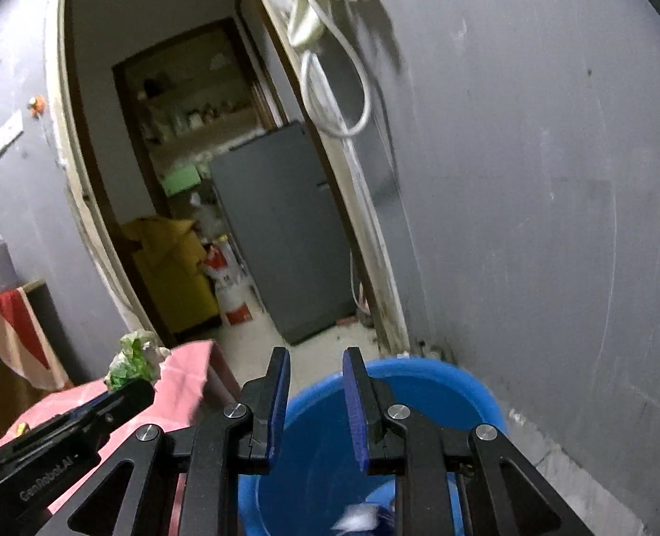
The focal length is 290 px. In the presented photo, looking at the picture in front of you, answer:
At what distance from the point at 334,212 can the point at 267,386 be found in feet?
3.610

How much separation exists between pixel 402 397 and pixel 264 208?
88.4cm

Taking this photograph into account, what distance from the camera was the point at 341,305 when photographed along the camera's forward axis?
125.5 cm

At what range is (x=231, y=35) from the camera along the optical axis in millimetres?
1504

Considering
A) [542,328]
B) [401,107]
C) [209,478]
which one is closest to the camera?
[209,478]

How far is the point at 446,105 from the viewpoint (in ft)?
1.504

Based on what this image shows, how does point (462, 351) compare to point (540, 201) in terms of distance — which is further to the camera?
point (462, 351)

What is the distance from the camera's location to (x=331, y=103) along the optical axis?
2.253 ft

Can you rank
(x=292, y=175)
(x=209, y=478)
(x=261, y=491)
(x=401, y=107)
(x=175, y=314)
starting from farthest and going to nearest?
(x=175, y=314) > (x=292, y=175) > (x=401, y=107) > (x=261, y=491) > (x=209, y=478)

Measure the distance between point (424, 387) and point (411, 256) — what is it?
58.3 cm

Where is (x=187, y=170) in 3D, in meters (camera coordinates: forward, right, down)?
(1.605, -0.888, -0.624)

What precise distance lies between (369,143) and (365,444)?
2.563ft

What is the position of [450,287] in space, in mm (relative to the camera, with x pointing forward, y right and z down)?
(726, 322, 50)

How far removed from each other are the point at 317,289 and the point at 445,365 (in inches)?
36.30

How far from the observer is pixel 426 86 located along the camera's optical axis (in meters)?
0.479

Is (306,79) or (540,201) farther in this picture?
(306,79)

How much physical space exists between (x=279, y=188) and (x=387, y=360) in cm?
87.1

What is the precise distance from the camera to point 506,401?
1.981ft

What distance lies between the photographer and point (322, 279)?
1.194 metres

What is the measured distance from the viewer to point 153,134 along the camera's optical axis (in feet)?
5.144

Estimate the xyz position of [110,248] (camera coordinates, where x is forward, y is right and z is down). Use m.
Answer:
(0.634, -0.603, -0.060)

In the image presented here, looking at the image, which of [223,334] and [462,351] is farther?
[223,334]

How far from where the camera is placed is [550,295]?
15.73 inches
